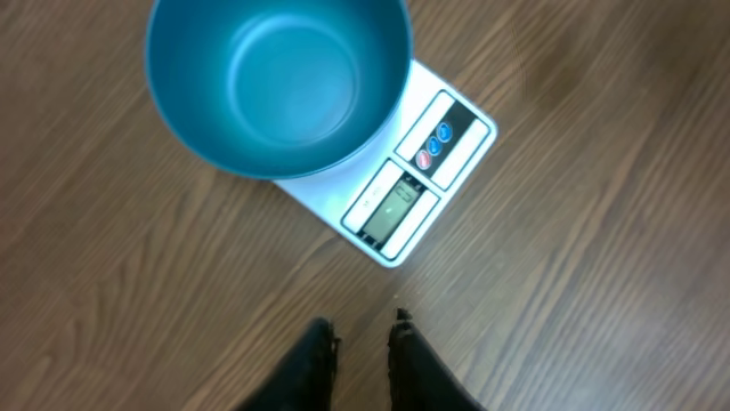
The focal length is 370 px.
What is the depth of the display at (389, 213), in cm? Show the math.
Actual size ≈ 5.2 cm
Edges: (372, 237), (410, 186)
Size in the image = sqrt((410 - 372)^2 + (237 - 186)^2) = 64 px
Depth = focal length * actual size / size in the image = 370 * 5.2 / 64 = 30.1 cm
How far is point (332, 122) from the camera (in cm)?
29.3
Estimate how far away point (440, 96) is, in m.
0.307
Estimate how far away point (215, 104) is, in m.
0.277
